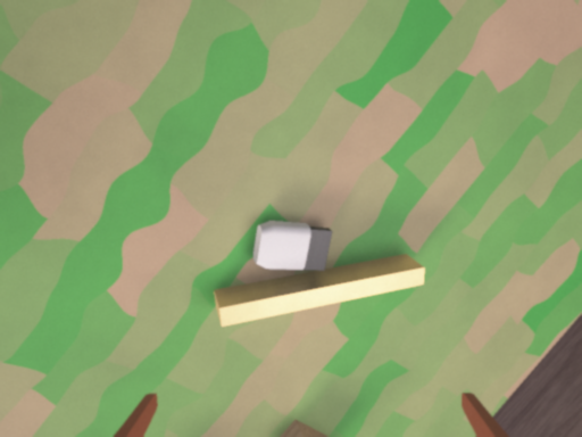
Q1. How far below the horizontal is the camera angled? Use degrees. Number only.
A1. 64

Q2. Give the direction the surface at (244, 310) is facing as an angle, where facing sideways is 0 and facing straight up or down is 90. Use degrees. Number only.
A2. 89

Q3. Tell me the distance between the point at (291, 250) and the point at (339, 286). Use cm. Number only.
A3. 3

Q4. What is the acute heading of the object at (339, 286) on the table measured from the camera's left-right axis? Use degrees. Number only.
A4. 3

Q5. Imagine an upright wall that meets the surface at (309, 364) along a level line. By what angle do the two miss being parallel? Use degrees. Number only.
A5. 90

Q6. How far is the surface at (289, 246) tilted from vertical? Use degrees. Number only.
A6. 90

